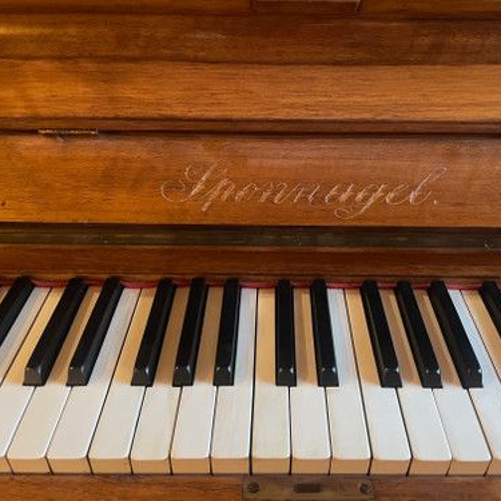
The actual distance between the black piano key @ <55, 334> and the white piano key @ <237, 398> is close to 150 mm.
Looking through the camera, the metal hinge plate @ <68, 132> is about 465 mm away.
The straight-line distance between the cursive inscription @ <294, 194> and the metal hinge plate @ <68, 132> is 174 mm.
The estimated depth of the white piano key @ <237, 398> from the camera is 452 mm.
